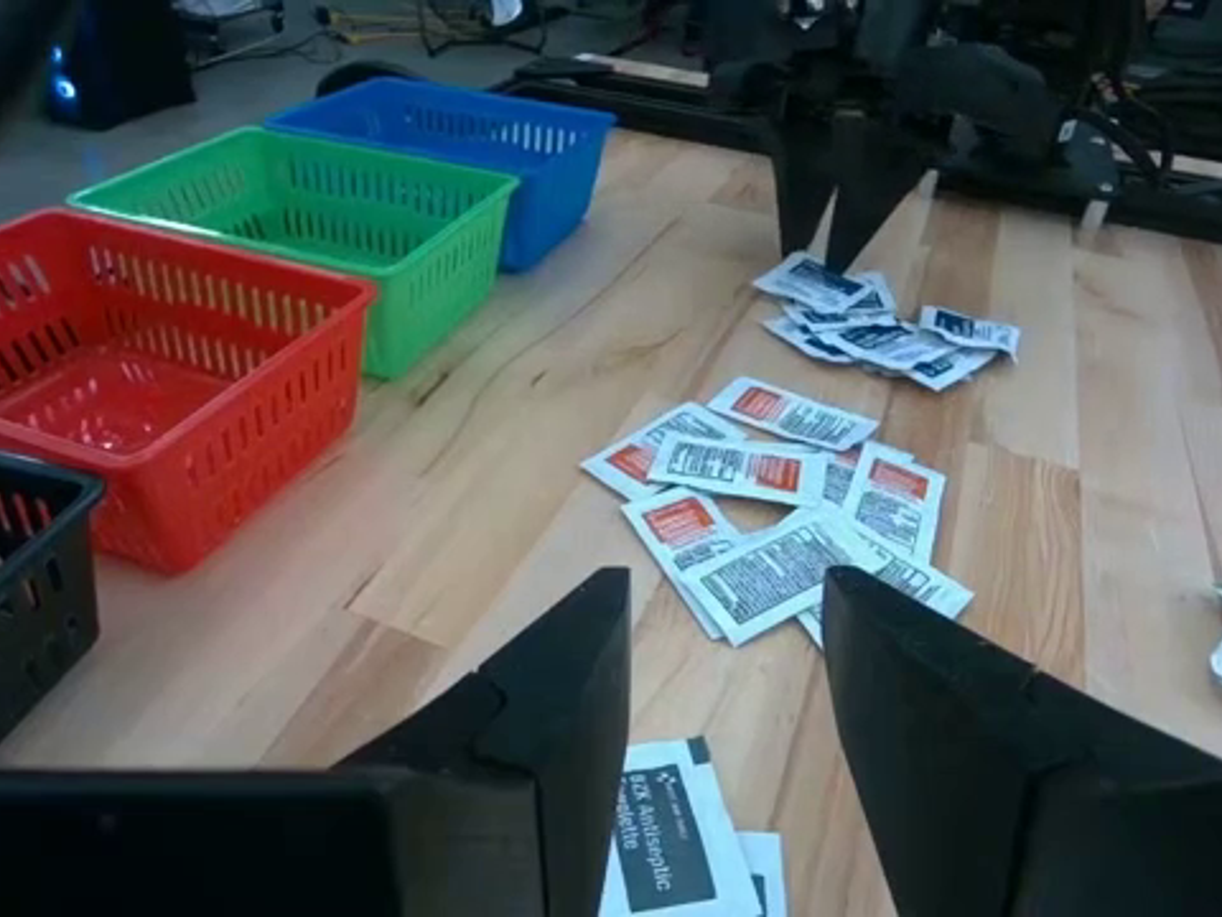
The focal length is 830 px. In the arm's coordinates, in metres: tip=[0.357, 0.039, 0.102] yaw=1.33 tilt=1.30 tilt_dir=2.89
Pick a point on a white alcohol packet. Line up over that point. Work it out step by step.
White alcohol packet: at (808, 421)
Going straight down, the gripper lands: below the picture
Error right in the picture: about 0.055 m
Error up in the picture: about 0.204 m
Picture right, in the arm's axes = (cos(yaw), sin(yaw)) = (cos(1.33), sin(1.33)) = (0.238, 0.971)
Picture up, in the arm's axes = (-sin(yaw), cos(yaw)) = (-0.971, 0.238)
Move = error right * picture right + error up * picture up = 0.055 * (0.238, 0.971) + 0.204 * (-0.971, 0.238) = (-0.185, 0.102) m
Target = tip + move = (0.357, 0.039) + (-0.185, 0.102) = (0.172, 0.141) m
Length of the move = sqrt((-0.185)^2 + 0.102^2) = 0.211 m
Lined up before the move (within 0.02 m)? 0.211 >= 0.02, so no
